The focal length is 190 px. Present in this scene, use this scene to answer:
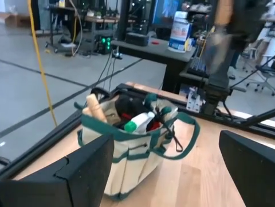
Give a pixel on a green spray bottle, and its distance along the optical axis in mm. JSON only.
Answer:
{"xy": [138, 122], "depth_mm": 295}

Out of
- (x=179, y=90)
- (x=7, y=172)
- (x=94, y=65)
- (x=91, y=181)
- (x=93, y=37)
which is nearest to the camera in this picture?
(x=91, y=181)

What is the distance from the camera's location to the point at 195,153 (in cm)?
49.5

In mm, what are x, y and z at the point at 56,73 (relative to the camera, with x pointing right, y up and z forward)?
(-1355, 498, 3213)

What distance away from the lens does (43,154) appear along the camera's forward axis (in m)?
0.411

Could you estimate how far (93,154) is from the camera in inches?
3.06

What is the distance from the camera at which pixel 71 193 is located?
0.062 m

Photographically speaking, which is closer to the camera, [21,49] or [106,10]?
[21,49]

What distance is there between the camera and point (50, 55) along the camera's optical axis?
4091mm

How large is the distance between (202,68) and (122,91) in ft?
1.712

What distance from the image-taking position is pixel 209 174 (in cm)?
43.1

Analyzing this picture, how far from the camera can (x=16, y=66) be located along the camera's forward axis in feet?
10.468

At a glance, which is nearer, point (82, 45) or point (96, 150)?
point (96, 150)

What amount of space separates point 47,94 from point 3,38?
4688mm

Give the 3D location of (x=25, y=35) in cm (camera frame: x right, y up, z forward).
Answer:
(-305.4, 183.2, 520.5)

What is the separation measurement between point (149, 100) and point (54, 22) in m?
5.241

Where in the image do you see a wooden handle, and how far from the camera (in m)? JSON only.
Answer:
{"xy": [94, 107], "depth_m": 0.324}

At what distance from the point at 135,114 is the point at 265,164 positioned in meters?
0.275

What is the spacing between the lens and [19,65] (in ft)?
10.653
